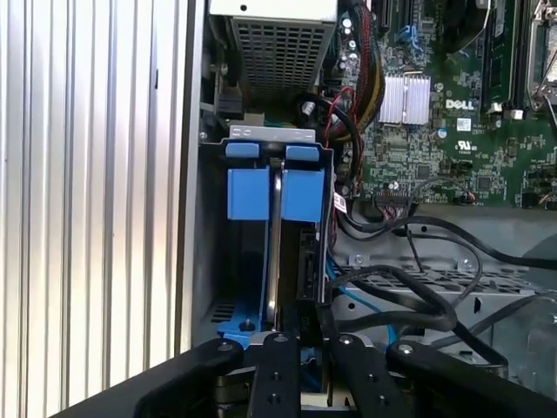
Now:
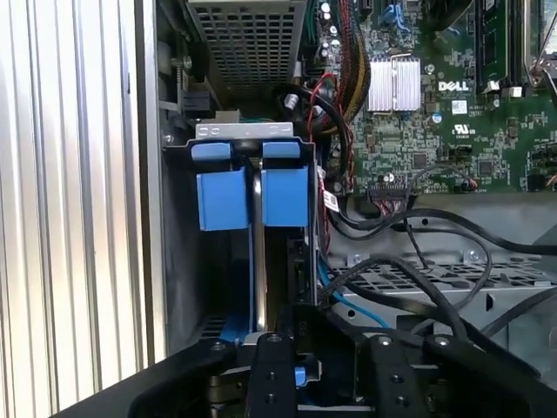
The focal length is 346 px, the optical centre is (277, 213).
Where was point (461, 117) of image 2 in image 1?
[465, 134]
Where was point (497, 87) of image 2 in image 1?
[500, 109]
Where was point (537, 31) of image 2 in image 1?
[541, 60]
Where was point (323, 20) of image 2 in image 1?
[343, 35]
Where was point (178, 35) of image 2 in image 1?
[218, 44]
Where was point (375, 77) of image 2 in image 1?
[388, 91]
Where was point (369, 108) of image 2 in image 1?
[380, 119]
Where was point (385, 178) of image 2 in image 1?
[390, 186]
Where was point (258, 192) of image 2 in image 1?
[279, 189]
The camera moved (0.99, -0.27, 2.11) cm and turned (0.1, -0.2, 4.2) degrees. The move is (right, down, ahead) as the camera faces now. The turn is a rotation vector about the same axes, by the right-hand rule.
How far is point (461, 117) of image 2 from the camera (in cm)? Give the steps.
Same point in image 1: (465, 134)
Lens distortion: small
Corrected for the turn = (465, 134) rotated by (-0.1, 0.2, -4.2) degrees = (460, 121)
Parallax in y = 121 - 117 = 4 px, too small to triangulate
Depth by eye: about 29.8 cm
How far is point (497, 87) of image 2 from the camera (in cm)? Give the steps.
Same point in image 1: (500, 109)
Lens distortion: small
Corrected for the turn = (500, 109) rotated by (-0.1, 0.2, -4.2) degrees = (493, 93)
Parallax in y = 93 - 87 = 6 px, too small to triangulate
Depth by eye: about 27.8 cm
